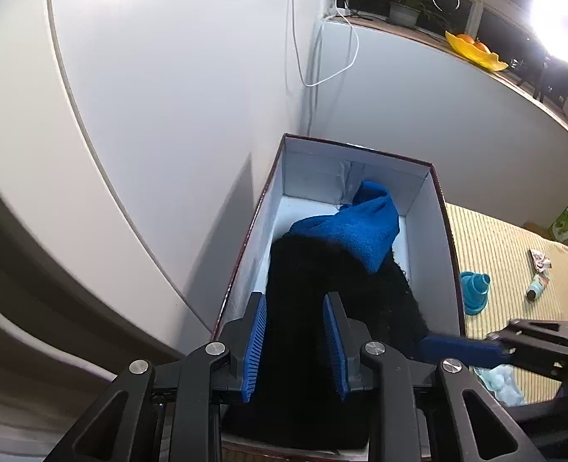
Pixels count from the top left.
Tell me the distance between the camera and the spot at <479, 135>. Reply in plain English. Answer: Close to 547 millimetres.
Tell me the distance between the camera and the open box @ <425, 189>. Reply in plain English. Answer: Close to 276 millimetres.
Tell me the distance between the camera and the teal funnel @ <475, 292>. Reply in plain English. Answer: Close to 242 millimetres.
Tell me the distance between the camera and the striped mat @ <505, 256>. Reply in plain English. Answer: Close to 302 millimetres.
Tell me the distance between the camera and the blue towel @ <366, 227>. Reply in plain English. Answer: Close to 259 millimetres.
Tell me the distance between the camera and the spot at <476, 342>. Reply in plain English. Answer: Close to 101 millimetres.
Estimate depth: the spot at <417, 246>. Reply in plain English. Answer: Roughly 276 millimetres from the viewpoint.
